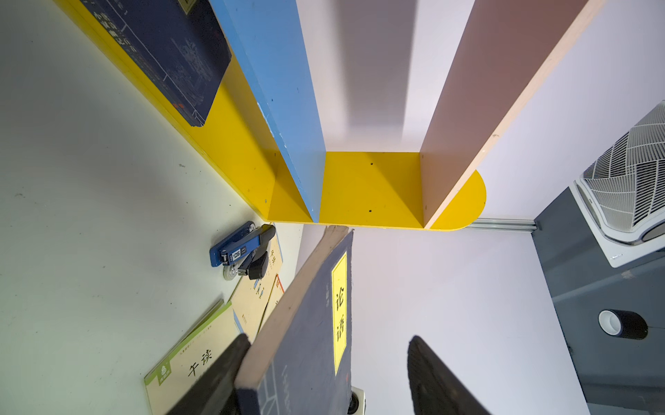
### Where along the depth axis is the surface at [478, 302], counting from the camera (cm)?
82.4 cm from the camera.

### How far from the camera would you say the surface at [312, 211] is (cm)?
Roughly 52.6 cm.

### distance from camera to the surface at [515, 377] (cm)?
It's 72.5 cm away.

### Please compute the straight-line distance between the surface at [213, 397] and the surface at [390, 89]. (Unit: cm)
That's roughly 64.8 cm.

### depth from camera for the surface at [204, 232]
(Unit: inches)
That's 15.1 in.

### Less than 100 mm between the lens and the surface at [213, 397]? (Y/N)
Y

